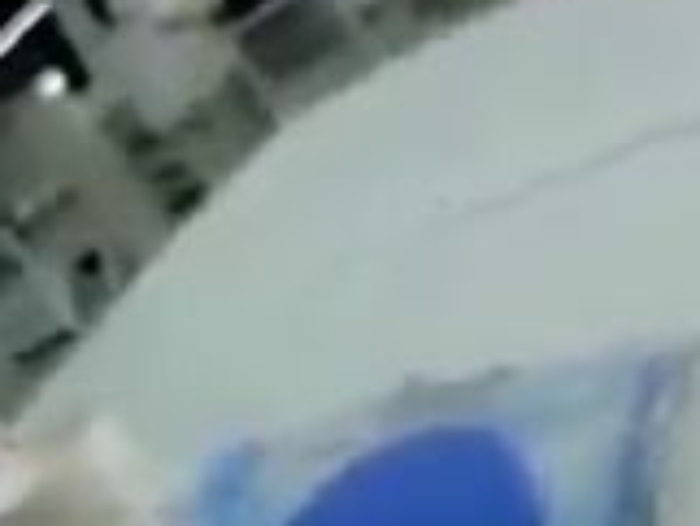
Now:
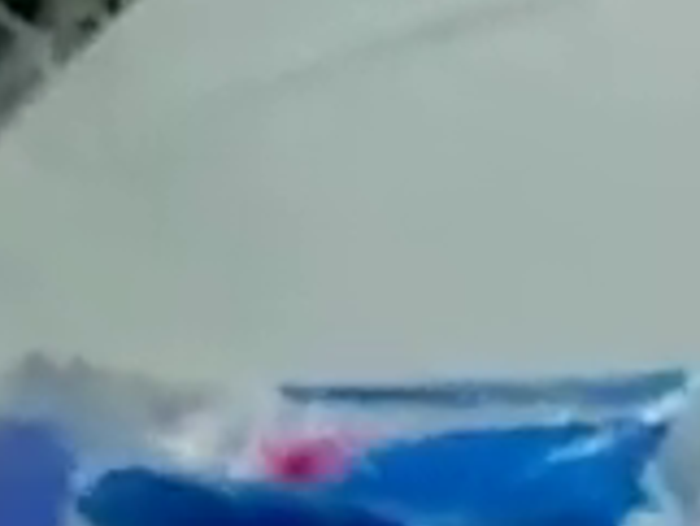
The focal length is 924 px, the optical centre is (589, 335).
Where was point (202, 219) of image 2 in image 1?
[515, 285]
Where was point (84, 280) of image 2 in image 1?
[374, 360]
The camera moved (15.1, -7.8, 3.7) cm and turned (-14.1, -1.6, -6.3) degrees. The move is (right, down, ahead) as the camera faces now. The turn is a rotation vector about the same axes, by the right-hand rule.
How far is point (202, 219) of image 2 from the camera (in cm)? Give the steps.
Same point in image 1: (515, 285)
Lens distortion: too large to triangulate
Depth ≈ 36.8 cm
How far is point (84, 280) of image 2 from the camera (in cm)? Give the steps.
Same point in image 1: (374, 360)
Lens distortion: too large to triangulate
Depth ≈ 38.7 cm
